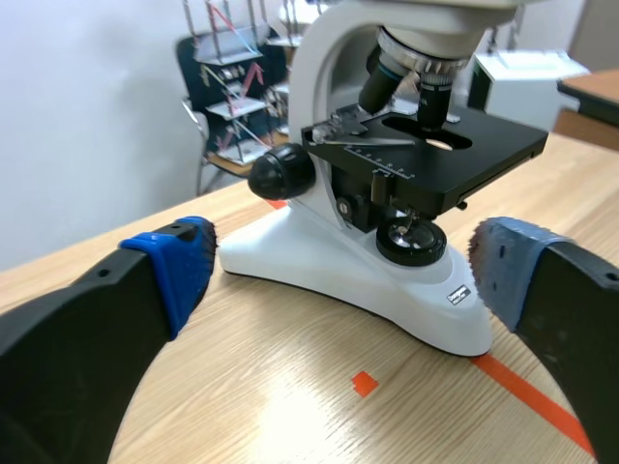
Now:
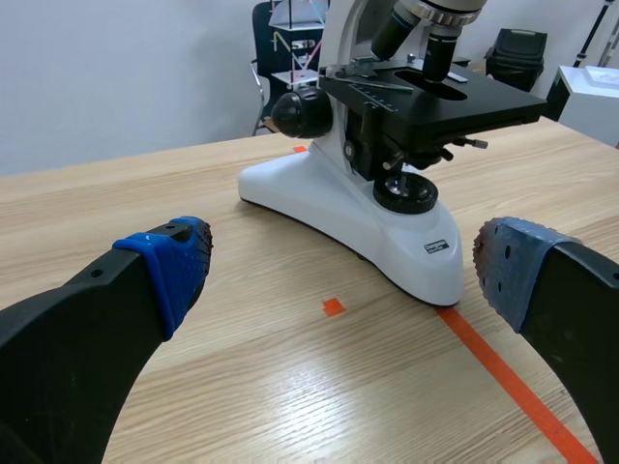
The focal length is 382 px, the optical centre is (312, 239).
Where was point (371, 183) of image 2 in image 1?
[371, 235]
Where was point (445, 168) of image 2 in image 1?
hidden
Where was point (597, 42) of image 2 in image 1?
[503, 28]
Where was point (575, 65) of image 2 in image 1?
[489, 52]
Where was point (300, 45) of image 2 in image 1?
[230, 75]
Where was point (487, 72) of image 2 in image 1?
hidden
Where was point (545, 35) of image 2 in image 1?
hidden
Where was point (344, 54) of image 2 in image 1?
[319, 106]
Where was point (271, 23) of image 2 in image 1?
[198, 59]
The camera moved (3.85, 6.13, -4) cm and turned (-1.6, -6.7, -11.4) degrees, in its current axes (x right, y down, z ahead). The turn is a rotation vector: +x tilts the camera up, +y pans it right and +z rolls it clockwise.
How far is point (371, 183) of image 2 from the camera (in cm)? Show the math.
Match in image 1: (371, 235)
Lens distortion: small
Without the rotation = (371, 235) rotated by (1.6, 6.7, 11.4) degrees = (418, 241)
Parallax in y = 241 - 183 = 58 px
Pixels from centre = 241 - 239 = 2 px
Depth = (focal length * move down - pixels from centre * move ahead) / parallax = (382 * 6.13 - 2 * (-4)) / 58 = (2341.66 - (-8)) / 58 = 2349.66 / 58 = 40.5 cm
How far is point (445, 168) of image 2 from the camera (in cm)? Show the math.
Match in image 1: hidden, so can't triangulate
Depth by eye: about 59.1 cm
